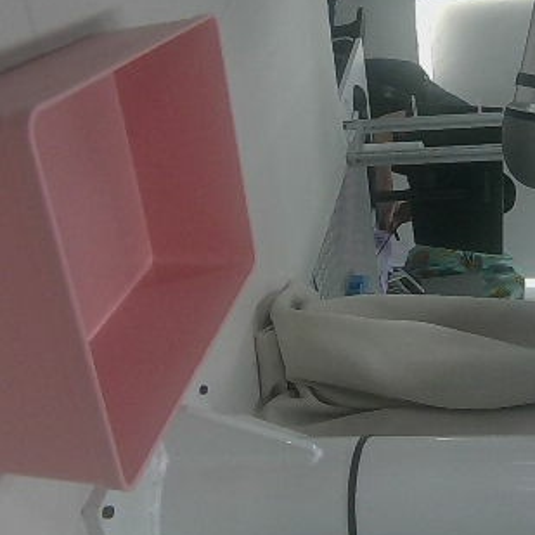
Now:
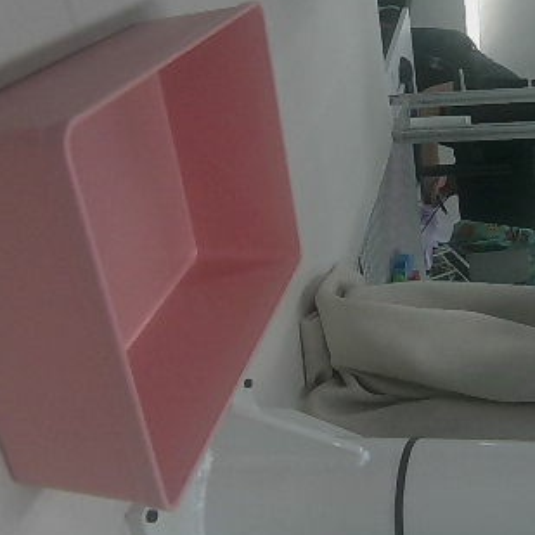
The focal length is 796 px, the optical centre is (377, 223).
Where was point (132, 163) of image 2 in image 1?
[89, 167]
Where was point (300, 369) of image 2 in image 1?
[255, 383]
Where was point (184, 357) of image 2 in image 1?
[140, 353]
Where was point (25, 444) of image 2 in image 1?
out of view
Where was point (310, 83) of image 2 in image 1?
[264, 103]
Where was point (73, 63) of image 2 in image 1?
[34, 65]
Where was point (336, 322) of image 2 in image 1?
[291, 334]
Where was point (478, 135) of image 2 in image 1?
[430, 158]
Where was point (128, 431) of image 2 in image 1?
[87, 411]
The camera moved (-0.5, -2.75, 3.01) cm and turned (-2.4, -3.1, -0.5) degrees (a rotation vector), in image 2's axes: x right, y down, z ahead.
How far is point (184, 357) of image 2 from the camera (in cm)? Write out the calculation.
In image 1: (140, 353)
Lens distortion: small
Corrected for the turn = (140, 353) rotated by (2.4, 3.1, 0.5) degrees = (186, 316)
Disparity in y = 316 - 357 = -41 px
Pixels from centre = 316 - 223 = 93 px
Depth = (focal length * move down - pixels from centre * move ahead) / disparity = (796 * (-2.75) - 93 * 3.01) / (-41) = (-2189 - 279.93) / (-41) = -2468.93 / (-41) = 60.2 cm
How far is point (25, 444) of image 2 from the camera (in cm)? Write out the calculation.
In image 1: out of view, so can't triangulate
Depth by eye ~ 46.1 cm
